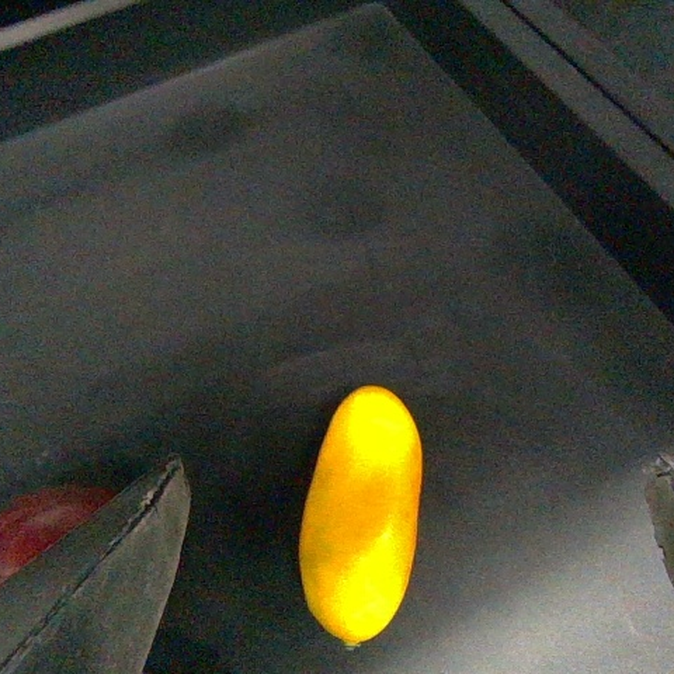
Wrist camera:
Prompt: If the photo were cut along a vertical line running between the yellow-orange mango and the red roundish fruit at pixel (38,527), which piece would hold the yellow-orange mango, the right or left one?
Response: Right

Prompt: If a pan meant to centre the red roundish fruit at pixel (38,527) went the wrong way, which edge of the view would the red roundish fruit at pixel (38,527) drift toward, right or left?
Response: Left

